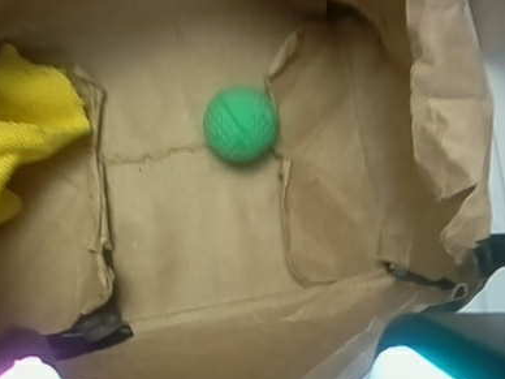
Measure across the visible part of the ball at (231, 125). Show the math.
Actual size ~ 4.4 cm
Opposite edges: (203, 125), (279, 125)
Size in pixels = 279 - 203 = 76 px
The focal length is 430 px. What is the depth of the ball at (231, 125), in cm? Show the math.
Depth = focal length * actual size / size in pixels = 430 * 4.4 / 76 = 24.9 cm
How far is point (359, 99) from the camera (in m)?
0.264
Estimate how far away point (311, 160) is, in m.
0.265
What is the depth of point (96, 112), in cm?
25.9
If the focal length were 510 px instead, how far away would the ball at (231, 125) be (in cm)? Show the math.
Depth = focal length * actual size / size in pixels = 510 * 4.4 / 76 = 29.5 cm
